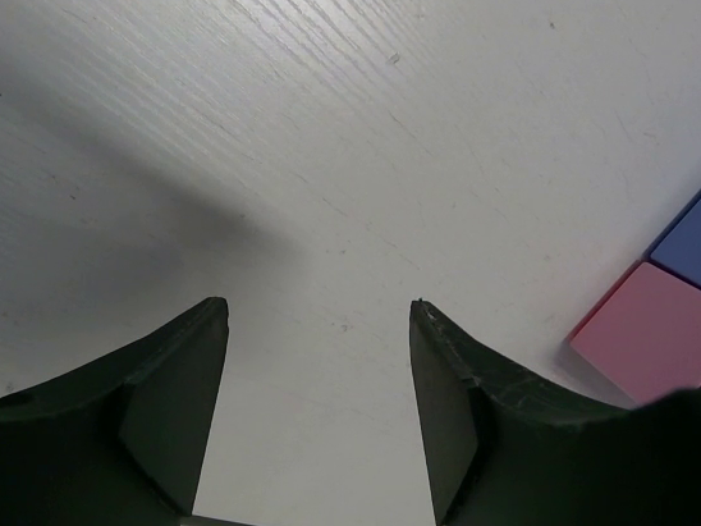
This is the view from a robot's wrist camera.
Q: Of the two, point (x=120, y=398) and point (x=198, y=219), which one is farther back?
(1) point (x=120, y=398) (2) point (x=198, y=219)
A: 2
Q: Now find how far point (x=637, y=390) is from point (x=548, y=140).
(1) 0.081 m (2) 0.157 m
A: 2
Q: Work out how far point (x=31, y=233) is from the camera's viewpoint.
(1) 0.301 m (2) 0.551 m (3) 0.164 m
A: 3
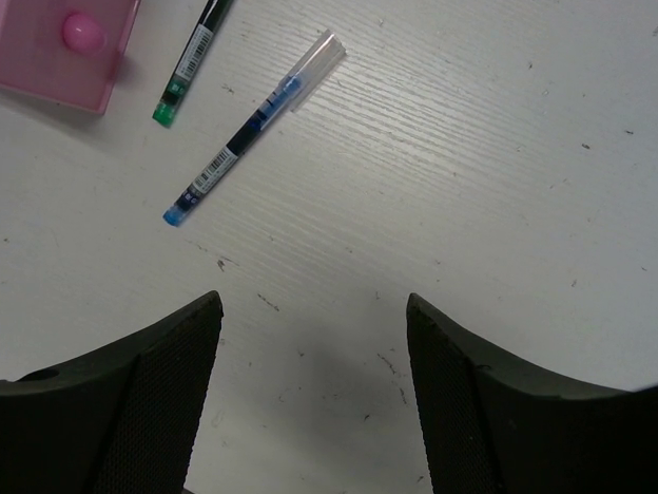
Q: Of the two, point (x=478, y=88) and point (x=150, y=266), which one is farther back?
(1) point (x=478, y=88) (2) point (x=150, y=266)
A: 2
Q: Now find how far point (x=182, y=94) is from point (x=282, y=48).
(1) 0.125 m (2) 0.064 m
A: 2
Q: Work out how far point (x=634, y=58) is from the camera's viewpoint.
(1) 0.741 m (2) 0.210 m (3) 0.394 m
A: 2
